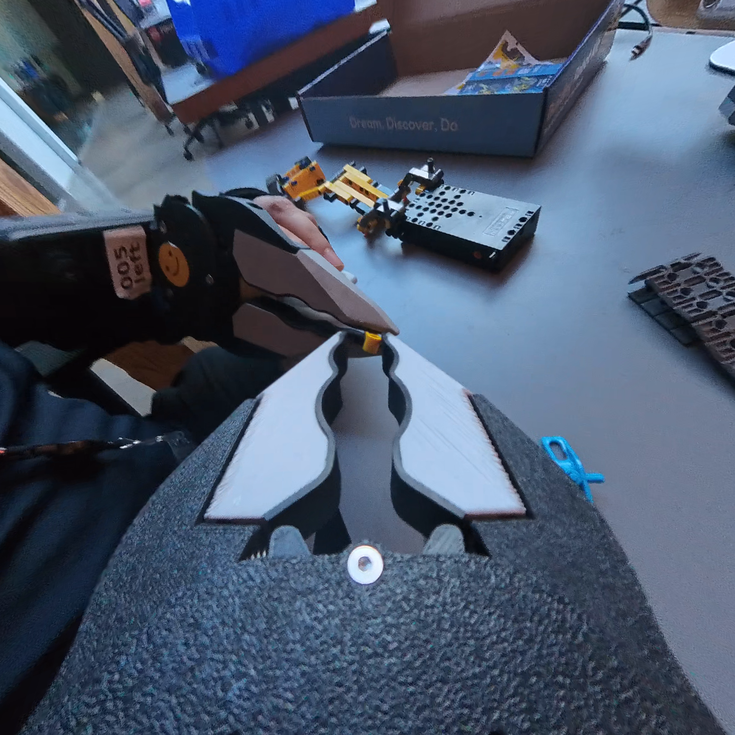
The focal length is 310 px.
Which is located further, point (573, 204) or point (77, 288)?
point (573, 204)

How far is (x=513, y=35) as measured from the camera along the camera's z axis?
41.3cm

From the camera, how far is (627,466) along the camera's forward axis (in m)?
0.159

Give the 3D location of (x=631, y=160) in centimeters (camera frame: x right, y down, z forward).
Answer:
(23.8, -18.7, 27.8)

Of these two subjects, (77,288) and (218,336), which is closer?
(77,288)

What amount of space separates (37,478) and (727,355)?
0.420 meters

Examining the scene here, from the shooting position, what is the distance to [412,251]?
0.291m

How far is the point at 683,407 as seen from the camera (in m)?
0.166

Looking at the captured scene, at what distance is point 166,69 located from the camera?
763 mm

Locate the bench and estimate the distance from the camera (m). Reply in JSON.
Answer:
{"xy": [556, 358], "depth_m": 0.200}

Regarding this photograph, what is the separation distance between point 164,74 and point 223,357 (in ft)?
2.612

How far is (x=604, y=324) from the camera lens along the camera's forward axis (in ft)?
0.668

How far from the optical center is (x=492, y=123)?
30.8cm

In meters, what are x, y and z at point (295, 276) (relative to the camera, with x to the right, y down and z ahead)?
(-0.037, -0.047, 0.161)

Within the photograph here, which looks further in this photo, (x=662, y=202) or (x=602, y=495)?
(x=662, y=202)

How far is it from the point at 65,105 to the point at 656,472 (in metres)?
6.542

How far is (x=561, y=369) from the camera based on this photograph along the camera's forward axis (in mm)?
195

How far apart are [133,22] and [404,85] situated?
3837mm
